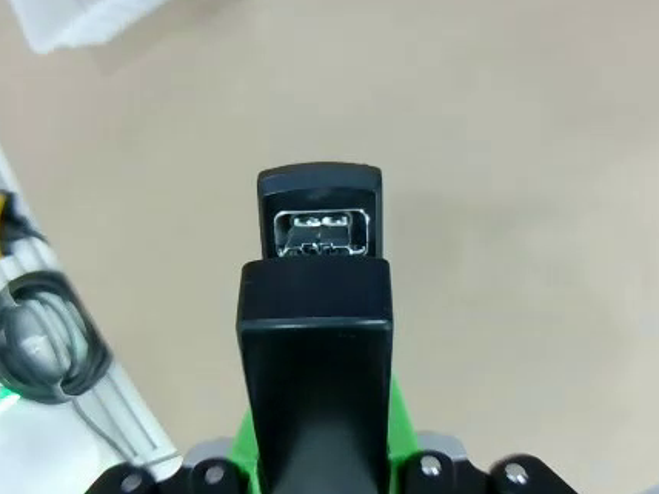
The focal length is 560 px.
(1) What's the depth of the point at (493, 120) in this frame?
A: 7.4 inches B: 13.5 inches C: 4.1 inches D: 2.2 inches
Solution: B
(2) The point at (391, 2) from the point at (653, 40), distance?
A: 7.1 inches B: 14.9 inches C: 65.4 inches D: 31.2 inches
Solution: A
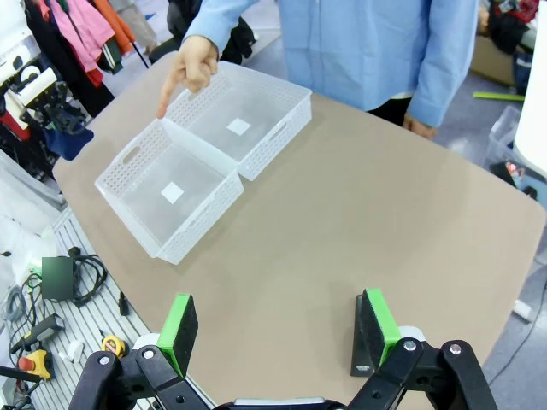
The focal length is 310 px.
(3) What's the depth of the point at (374, 80) in this frame?
A: 13.8 inches B: 23.1 inches C: 38.9 inches
Solution: B
(4) The point at (42, 240) from the point at (265, 36), distance?
A: 196.1 inches B: 99.5 inches
Solution: B
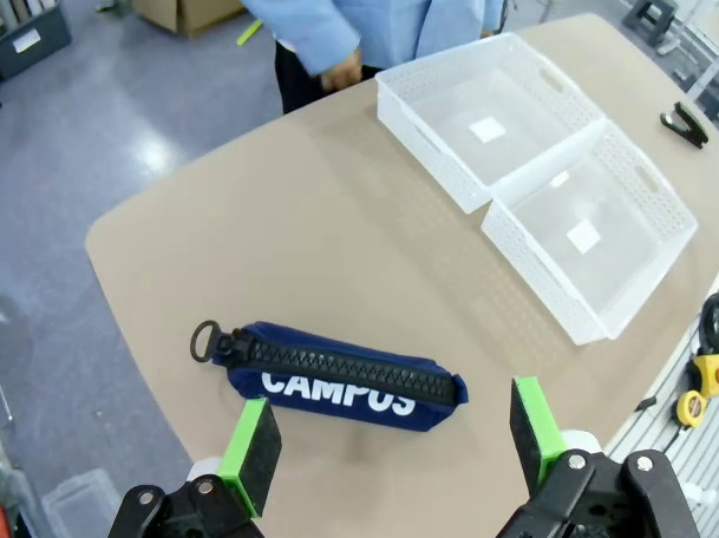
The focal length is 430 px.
(5) What's the depth of the point at (12, 144) in this frame?
A: 35.4 inches B: 61.8 inches C: 20.3 inches
Solution: B
(6) The point at (26, 43) from the point at (152, 312), distance?
A: 151.0 inches B: 97.3 inches
Solution: B
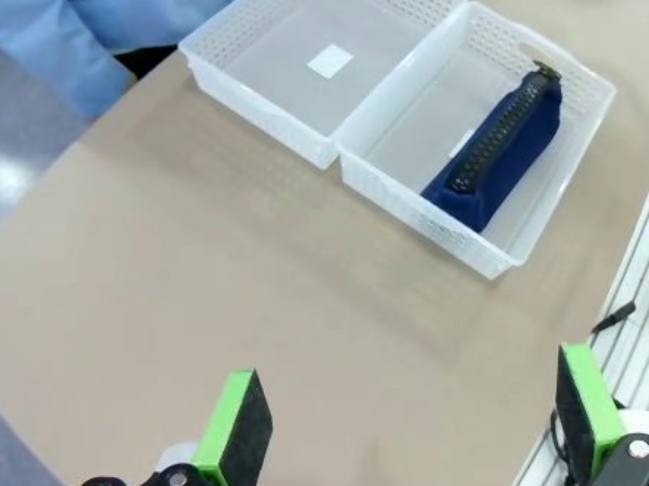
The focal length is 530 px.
(7) What's the depth of the point at (450, 76) in this frame?
A: 15.0 inches B: 42.1 inches C: 25.1 inches
Solution: C
(8) The point at (346, 199) from the point at (594, 413), distance?
A: 18.5 inches B: 11.0 inches C: 31.2 inches D: 6.5 inches
Solution: A
